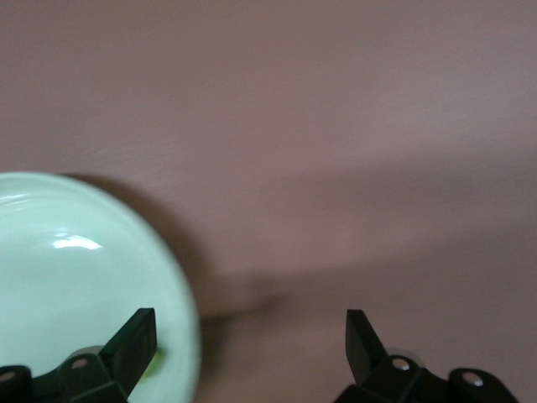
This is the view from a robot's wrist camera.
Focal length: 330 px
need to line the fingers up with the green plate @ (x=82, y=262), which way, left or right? Left.
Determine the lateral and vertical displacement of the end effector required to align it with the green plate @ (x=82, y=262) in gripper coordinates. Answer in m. Left by 0.111 m, up by 0.022 m.
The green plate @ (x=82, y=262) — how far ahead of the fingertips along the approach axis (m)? Roughly 0.045 m.
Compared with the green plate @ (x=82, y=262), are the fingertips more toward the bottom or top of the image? Bottom.
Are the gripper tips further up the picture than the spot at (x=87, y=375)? Yes.
